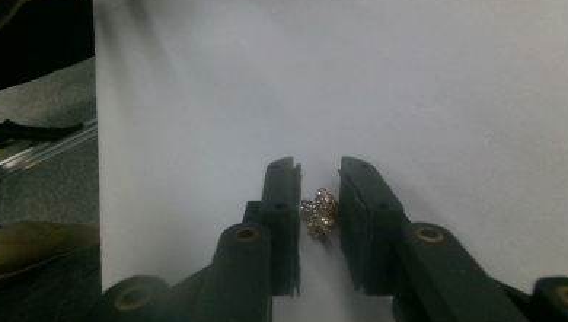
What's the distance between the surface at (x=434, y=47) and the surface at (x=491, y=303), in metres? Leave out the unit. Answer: 0.129
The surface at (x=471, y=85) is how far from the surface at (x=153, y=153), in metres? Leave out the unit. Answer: 0.144
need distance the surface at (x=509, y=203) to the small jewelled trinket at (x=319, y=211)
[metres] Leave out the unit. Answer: 0.064
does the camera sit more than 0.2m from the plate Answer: not in frame
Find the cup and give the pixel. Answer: not in the image
